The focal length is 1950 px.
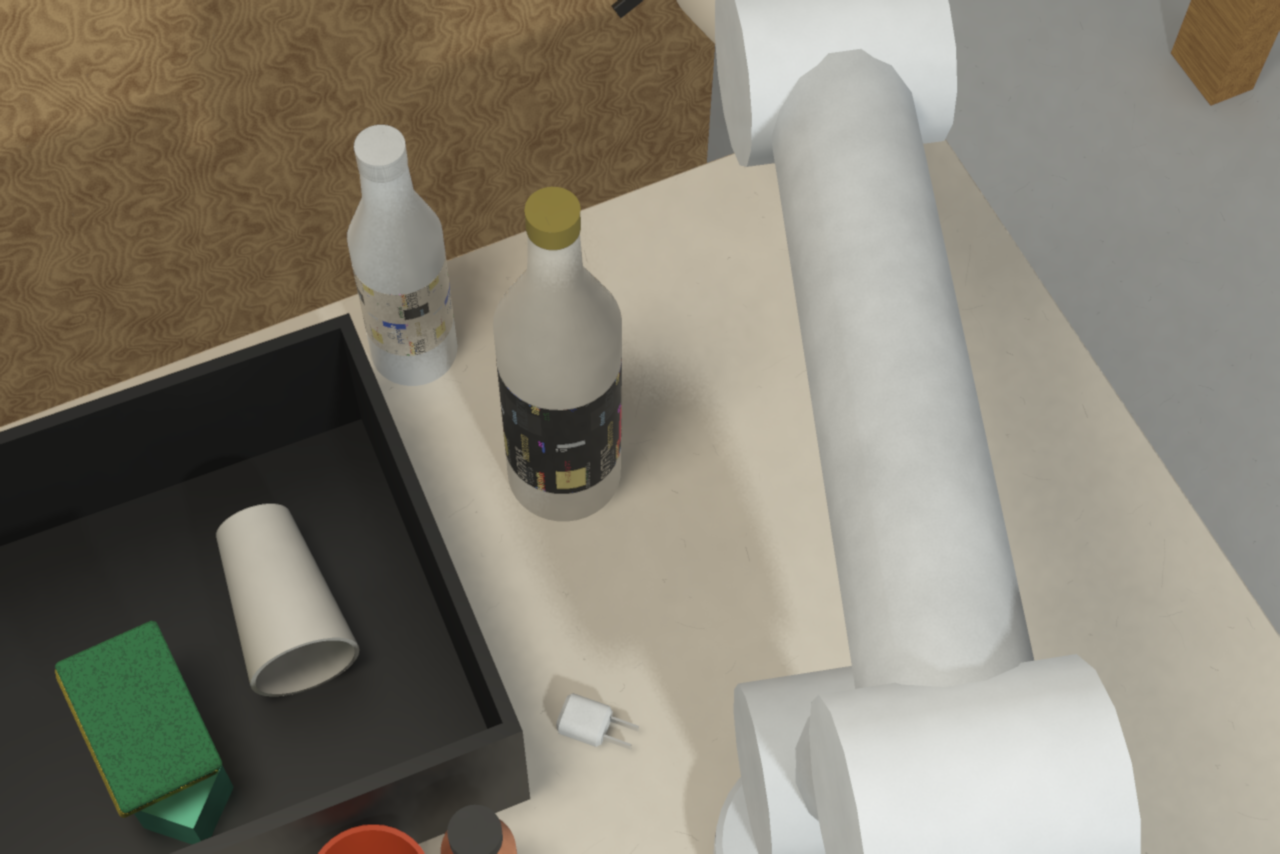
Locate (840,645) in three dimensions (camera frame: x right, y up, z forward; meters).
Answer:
(0.128, -0.140, 1.253)

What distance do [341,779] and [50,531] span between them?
0.263 meters

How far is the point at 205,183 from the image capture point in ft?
5.656

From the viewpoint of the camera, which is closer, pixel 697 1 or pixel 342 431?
pixel 697 1

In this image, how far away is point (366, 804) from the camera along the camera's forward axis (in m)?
1.093

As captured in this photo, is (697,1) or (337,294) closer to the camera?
(697,1)

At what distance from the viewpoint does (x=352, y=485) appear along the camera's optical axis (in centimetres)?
130.0

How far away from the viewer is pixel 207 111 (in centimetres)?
164.8

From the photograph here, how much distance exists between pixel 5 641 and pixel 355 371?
0.283 m

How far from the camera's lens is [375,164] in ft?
3.764

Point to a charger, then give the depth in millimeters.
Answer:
(589, 721), 1206 millimeters

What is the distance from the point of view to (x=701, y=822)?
3.920ft

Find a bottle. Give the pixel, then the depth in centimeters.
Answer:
(400, 266), 121.7 centimeters

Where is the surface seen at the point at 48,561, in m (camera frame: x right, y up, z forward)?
(-0.384, -0.087, 1.271)

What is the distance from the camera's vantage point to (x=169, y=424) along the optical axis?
1.236 m

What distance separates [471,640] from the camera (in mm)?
1122

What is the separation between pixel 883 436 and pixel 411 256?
463mm

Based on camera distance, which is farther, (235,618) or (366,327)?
(366,327)

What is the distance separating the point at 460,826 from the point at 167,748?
0.595ft
